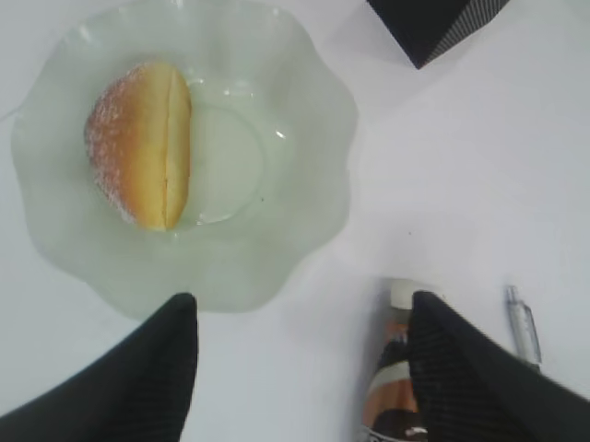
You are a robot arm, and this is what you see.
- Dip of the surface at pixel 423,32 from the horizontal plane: 89°
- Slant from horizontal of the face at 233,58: 57°
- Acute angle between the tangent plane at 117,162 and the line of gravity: 83°
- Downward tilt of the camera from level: 88°
